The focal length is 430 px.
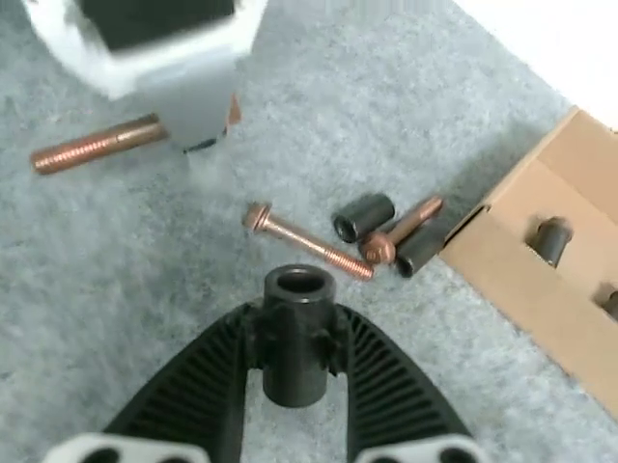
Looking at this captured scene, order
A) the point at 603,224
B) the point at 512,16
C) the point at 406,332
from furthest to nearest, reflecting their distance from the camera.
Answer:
the point at 512,16 > the point at 603,224 > the point at 406,332

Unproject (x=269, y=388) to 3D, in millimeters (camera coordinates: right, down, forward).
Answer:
(-14, 44, 122)

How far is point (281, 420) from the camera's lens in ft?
0.61

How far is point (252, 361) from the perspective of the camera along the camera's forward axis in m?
0.11

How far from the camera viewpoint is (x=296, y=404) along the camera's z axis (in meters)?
0.12

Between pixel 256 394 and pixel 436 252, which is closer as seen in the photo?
pixel 256 394

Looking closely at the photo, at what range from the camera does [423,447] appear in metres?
0.08

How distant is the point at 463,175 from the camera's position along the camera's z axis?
0.31m

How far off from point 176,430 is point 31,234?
16.1 centimetres

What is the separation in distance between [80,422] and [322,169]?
0.18m

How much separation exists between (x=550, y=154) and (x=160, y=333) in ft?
1.01

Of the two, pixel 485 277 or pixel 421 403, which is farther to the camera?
pixel 485 277

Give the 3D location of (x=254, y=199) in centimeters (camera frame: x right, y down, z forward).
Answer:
(-3.7, -1.9, 24.6)

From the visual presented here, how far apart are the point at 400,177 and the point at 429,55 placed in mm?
156

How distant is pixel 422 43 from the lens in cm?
39.2

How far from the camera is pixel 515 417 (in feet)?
0.73

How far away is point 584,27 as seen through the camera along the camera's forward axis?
1.259ft

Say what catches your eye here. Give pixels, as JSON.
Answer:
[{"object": "black sleeve", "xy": [296, 289]}]
